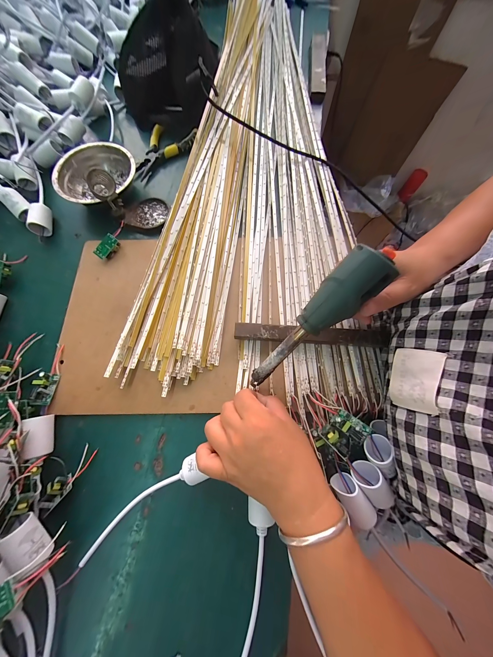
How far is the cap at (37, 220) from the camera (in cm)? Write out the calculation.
Edges: (39, 202), (39, 236)
Actual size ≈ 5.5 cm
Apparent size = 236 - 202 = 34 px
Focal length ≈ 210 px
Depth = focal length * actual size / apparent size = 210 * 5.5 / 34 = 34.0 cm
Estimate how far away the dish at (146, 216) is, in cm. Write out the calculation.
Edges: (124, 213), (168, 213)
Actual size ≈ 7.4 cm
Apparent size = 168 - 124 = 44 px
Depth = focal length * actual size / apparent size = 210 * 7.4 / 44 = 35.3 cm
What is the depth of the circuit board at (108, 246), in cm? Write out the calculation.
Edges: (115, 237), (99, 258)
Actual size ≈ 4.1 cm
Apparent size = sqrt((115 - 99)^2 + (258 - 237)^2) = 26 px
Depth = focal length * actual size / apparent size = 210 * 4.1 / 26 = 33.1 cm
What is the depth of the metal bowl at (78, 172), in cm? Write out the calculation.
Edges: (52, 173), (135, 173)
Actual size ≈ 14.1 cm
Apparent size = 135 - 52 = 83 px
Depth = focal length * actual size / apparent size = 210 * 14.1 / 83 = 35.7 cm
